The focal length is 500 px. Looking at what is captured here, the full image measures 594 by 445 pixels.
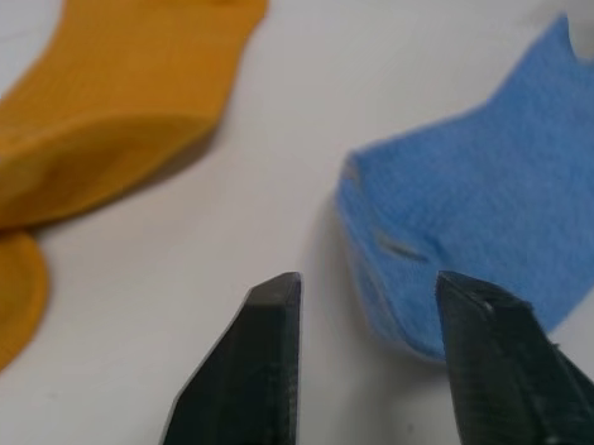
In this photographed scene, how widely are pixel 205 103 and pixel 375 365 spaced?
126mm

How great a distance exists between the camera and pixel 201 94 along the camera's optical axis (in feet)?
0.67

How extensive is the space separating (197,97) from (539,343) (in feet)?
0.55

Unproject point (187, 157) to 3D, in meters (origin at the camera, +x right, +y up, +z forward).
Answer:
(-0.039, 0.023, 0.182)

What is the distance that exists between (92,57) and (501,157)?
17.5cm

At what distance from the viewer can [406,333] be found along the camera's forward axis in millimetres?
120

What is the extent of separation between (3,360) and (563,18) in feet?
1.02

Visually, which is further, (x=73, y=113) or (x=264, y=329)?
(x=73, y=113)

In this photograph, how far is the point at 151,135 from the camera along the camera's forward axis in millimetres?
165

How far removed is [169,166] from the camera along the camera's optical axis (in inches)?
7.01

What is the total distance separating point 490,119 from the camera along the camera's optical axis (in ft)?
0.68

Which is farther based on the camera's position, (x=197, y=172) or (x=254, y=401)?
(x=197, y=172)

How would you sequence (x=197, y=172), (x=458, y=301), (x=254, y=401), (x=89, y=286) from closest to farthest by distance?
(x=254, y=401) → (x=458, y=301) → (x=89, y=286) → (x=197, y=172)

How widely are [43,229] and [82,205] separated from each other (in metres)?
0.01

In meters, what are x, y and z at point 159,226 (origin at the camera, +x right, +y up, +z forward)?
(-0.042, -0.001, 0.157)

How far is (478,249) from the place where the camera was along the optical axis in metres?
0.15

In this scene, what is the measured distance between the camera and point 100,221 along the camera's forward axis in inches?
6.14

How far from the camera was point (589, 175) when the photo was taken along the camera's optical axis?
187 millimetres

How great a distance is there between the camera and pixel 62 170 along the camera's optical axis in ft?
0.49

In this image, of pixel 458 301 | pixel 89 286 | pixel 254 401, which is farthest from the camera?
pixel 89 286

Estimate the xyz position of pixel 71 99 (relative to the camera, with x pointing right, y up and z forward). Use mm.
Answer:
(-86, 47, 197)

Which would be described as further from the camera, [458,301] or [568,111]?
[568,111]

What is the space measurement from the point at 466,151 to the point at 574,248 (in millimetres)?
53
